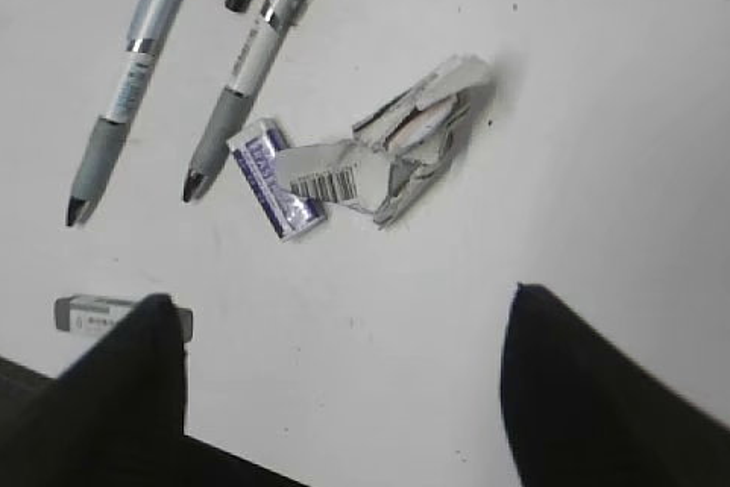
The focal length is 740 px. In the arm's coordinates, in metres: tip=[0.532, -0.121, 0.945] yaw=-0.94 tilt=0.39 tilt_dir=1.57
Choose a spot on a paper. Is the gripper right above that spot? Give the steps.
Paper: at (416, 137)
Spot straight below the gripper: (482, 171)
Offset right in the picture ≈ -0.024 m
Offset up in the picture ≈ 0.014 m
Picture right, in the arm's axes = (cos(yaw), sin(yaw)) = (cos(-0.94), sin(-0.94)) = (0.590, -0.808)
Picture up, in the arm's axes = (-sin(yaw), cos(yaw)) = (0.808, 0.590)
Move = offset right × picture right + offset up × picture up = -0.024 × (0.590, -0.808) + 0.014 × (0.808, 0.590) = (-0.003, 0.028) m
Target = tip + move = (0.532, -0.121) + (-0.003, 0.028) = (0.529, -0.093) m
Length of the move = √((-0.003)² + 0.028²) = 0.028 m
Lined up (within 0.02 m)? 0.028 ≥ 0.02, so no
